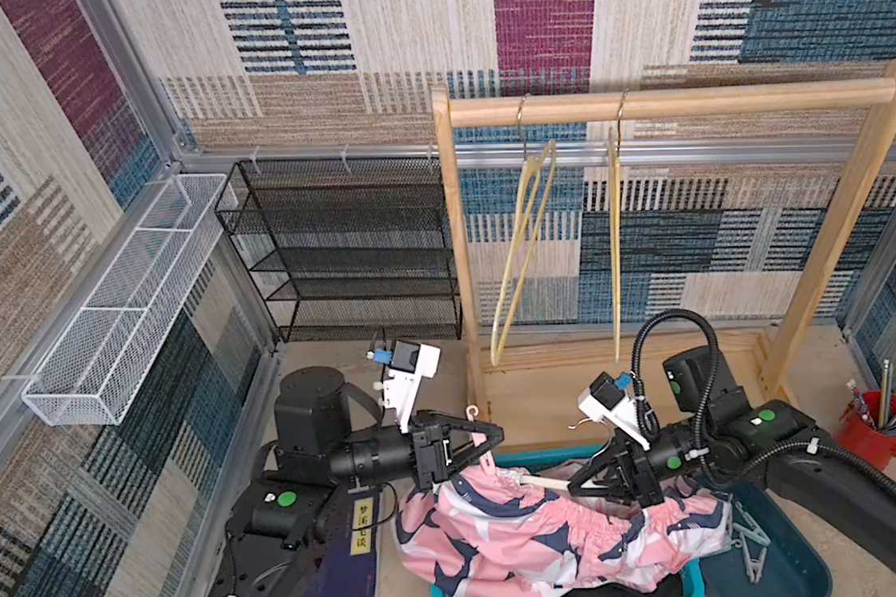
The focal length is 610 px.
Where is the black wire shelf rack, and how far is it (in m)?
(338, 249), 1.116 m
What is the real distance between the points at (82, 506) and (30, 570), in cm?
9.7
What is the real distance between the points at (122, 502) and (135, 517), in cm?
3.2
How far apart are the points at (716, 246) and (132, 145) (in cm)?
95.7
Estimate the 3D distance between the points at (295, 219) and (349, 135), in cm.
20.6
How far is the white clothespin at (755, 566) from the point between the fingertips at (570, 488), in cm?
36.2
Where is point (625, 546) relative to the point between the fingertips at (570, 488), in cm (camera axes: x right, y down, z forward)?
6.5, 6.9, -0.3
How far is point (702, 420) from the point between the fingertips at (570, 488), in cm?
18.5
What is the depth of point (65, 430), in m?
0.73
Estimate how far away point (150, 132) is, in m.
0.90
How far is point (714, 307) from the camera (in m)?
1.25
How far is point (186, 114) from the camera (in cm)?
91.1
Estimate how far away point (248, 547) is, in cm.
49.8
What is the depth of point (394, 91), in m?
0.89
